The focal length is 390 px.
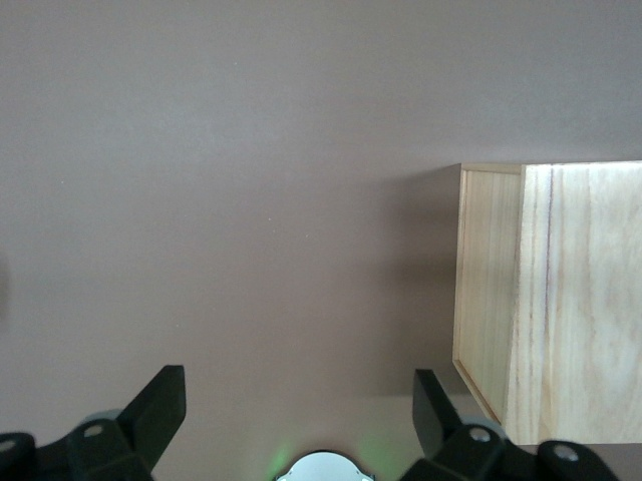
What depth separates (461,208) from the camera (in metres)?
0.627

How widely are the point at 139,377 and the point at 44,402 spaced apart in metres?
0.190

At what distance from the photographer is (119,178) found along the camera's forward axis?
629mm

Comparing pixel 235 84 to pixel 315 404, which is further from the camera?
pixel 315 404

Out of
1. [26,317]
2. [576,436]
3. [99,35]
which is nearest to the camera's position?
[576,436]

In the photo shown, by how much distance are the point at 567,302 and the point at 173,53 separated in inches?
25.18

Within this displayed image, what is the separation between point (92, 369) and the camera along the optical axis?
2.289 ft

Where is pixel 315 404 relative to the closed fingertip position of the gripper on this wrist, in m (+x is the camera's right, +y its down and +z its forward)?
(-0.005, 0.229, 0.544)

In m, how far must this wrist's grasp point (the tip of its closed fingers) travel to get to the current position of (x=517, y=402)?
0.412

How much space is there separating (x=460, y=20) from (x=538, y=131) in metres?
0.208

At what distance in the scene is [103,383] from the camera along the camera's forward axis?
703 millimetres

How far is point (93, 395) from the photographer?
708 mm

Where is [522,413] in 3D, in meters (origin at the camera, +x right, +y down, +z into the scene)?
(0.242, 0.207, 0.472)

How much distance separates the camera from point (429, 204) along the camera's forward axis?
63.2 cm

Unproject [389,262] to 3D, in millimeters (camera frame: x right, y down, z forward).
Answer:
(110, 29, 653)

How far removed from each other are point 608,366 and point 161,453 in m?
0.517

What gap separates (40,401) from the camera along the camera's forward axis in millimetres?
712

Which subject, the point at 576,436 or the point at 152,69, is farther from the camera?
the point at 152,69

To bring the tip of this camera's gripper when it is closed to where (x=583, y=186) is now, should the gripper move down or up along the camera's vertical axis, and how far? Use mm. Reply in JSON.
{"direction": "up", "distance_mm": 125}

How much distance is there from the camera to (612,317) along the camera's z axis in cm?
44.4

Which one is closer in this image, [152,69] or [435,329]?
[152,69]

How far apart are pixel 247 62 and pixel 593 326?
1.925 ft

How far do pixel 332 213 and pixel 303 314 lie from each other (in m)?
0.181

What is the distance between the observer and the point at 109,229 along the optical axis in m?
0.646

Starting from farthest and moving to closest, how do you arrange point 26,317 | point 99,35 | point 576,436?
point 26,317 → point 99,35 → point 576,436

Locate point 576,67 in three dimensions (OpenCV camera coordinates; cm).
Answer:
(38.5, -27.1, 58.8)

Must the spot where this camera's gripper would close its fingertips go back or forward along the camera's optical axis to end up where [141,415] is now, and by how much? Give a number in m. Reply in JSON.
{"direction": "back", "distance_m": 0.049}
